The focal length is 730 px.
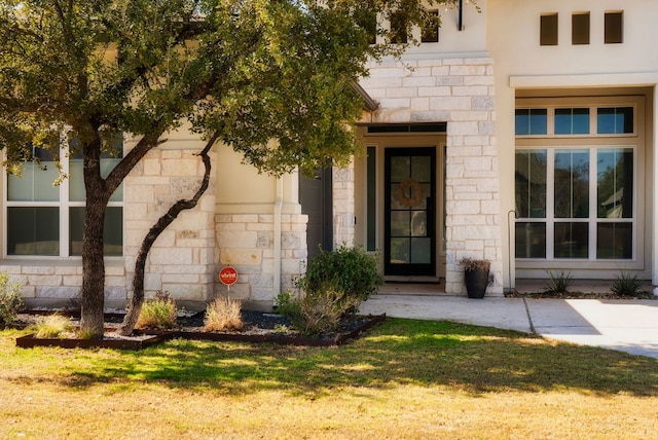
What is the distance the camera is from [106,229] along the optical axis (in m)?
10.4

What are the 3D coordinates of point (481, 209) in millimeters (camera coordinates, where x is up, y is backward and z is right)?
(185, -12484, 2615)

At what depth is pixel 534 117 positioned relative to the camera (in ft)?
47.3

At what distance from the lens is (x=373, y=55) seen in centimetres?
758

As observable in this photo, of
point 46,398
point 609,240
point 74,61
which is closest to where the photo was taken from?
point 46,398

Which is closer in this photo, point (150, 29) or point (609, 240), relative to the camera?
point (150, 29)

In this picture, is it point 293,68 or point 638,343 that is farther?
point 638,343

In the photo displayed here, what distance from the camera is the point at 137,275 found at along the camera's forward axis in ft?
26.5

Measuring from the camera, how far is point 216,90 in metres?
7.36

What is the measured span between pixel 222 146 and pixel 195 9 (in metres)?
2.96

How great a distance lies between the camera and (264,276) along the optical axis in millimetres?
10047

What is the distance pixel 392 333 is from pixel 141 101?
394cm

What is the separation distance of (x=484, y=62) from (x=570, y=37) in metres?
1.87

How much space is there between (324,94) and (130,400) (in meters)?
3.03

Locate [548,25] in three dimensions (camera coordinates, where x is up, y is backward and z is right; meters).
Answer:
(3.53, -13.20, 3.98)

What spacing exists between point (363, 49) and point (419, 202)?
822 centimetres

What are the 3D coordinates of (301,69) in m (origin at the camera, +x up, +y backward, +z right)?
(1.36, -6.59, -0.25)

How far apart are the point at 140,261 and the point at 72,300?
260 centimetres

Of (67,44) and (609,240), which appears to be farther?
(609,240)

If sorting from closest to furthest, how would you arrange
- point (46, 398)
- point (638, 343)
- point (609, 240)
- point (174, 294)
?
point (46, 398)
point (638, 343)
point (174, 294)
point (609, 240)

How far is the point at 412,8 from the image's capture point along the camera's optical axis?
8.05m

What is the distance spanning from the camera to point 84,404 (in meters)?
5.44

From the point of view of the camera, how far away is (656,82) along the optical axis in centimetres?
1276
